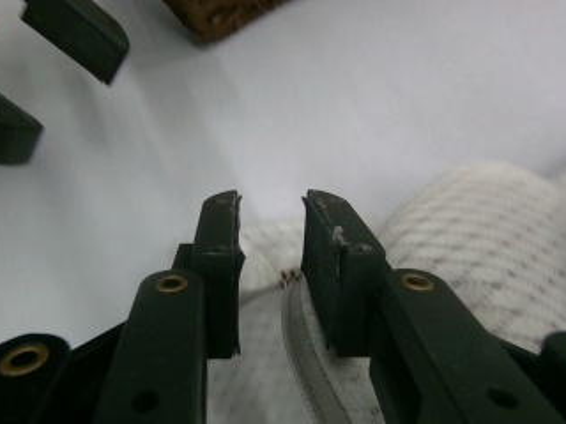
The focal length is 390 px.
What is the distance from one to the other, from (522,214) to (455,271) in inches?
1.91

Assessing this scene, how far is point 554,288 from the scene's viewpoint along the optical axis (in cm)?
11.6

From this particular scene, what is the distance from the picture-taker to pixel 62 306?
163 mm

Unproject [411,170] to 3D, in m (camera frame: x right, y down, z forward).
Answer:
(0.053, -0.017, 0.166)

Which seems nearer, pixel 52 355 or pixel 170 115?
pixel 52 355

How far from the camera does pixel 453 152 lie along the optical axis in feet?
0.545

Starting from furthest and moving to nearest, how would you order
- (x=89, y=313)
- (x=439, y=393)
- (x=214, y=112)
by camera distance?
(x=214, y=112)
(x=89, y=313)
(x=439, y=393)

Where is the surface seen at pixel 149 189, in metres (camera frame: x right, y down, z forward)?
(-0.064, -0.011, 0.178)

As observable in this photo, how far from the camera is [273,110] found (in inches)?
7.26

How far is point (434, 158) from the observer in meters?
0.166

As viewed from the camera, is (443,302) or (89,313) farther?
(89,313)

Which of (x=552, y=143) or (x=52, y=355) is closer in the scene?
(x=52, y=355)

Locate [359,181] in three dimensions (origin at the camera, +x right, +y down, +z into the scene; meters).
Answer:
(0.032, -0.013, 0.167)

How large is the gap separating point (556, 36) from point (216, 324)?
7.70 inches

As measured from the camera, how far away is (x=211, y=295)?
0.254 ft

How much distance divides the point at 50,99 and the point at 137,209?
0.095m

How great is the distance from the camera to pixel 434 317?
66 mm

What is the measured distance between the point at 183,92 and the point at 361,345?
0.160 metres

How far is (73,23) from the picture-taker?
0.139m

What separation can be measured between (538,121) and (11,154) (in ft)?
0.643

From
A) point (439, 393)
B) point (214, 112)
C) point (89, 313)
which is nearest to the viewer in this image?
point (439, 393)

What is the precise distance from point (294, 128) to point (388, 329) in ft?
0.406

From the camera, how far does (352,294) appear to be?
80 mm
